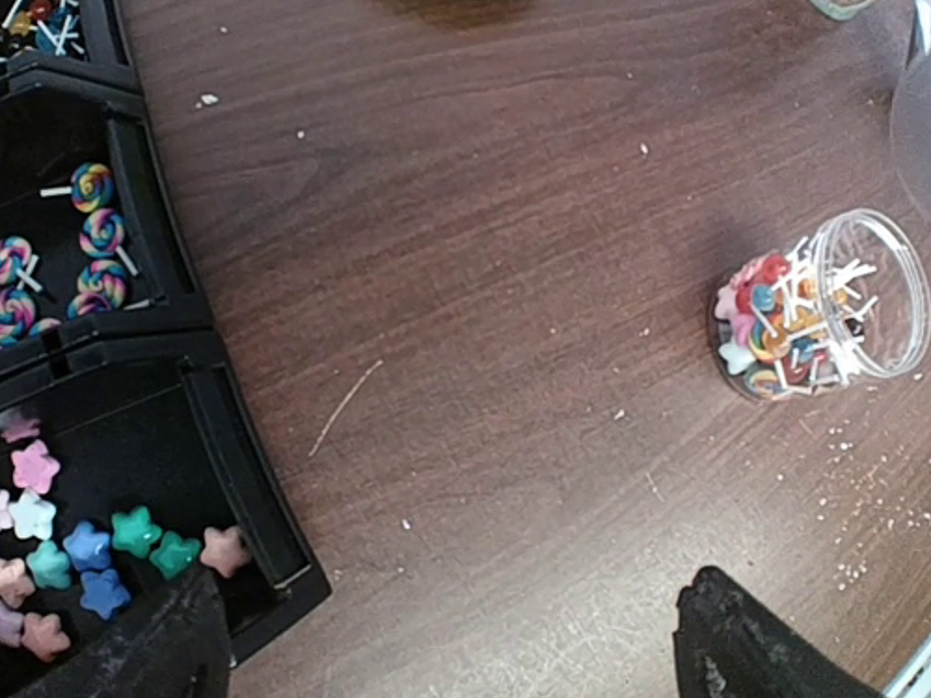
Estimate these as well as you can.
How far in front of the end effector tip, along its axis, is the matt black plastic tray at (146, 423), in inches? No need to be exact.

~6 inches

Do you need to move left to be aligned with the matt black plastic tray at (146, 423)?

Yes

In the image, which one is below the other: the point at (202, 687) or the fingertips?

The point at (202, 687)

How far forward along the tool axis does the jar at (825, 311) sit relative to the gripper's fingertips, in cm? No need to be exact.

~16 centimetres

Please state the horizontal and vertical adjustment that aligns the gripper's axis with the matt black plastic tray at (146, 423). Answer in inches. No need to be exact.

Left by 5 inches, then down by 3 inches

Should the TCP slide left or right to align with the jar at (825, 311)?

Right

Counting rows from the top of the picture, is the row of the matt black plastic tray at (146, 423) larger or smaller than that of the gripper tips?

Smaller

